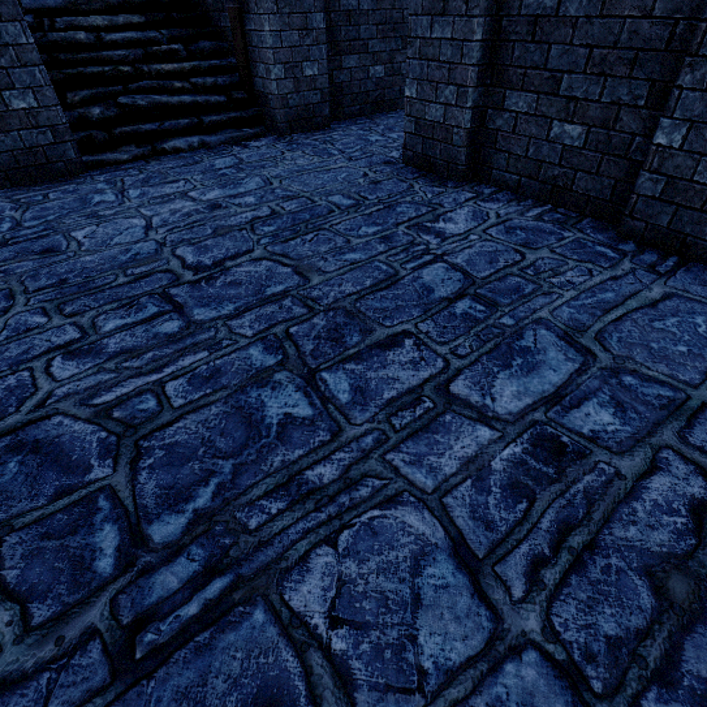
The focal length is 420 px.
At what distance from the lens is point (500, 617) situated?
4.67 feet

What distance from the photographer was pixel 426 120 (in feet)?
15.3

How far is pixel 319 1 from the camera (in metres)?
5.75

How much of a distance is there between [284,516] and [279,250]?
2.37 meters

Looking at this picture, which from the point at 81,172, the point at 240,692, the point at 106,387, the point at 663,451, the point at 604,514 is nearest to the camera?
the point at 240,692

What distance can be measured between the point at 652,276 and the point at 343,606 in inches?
123

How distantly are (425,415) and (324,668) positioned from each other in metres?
1.11

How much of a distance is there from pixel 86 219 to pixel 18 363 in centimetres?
221

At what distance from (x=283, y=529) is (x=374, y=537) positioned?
1.19ft

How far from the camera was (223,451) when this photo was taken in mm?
1977

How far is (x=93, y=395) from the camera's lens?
2.28 metres

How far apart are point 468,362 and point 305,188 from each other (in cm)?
319

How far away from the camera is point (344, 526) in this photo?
66.3 inches

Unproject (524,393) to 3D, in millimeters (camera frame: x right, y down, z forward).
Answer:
(906, 212, 2194)

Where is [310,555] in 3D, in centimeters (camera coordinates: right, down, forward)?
(-16, 76, 160)

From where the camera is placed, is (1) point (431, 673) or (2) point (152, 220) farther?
(2) point (152, 220)

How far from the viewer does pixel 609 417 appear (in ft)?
6.76

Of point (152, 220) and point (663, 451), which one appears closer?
point (663, 451)

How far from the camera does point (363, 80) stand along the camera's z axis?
7076 millimetres

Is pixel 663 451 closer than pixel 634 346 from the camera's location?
Yes

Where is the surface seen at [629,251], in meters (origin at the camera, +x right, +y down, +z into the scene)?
(2.27, -0.84, 3.35)

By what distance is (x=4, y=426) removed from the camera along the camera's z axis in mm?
2130

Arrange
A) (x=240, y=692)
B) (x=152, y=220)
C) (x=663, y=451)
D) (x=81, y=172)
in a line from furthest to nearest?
1. (x=81, y=172)
2. (x=152, y=220)
3. (x=663, y=451)
4. (x=240, y=692)
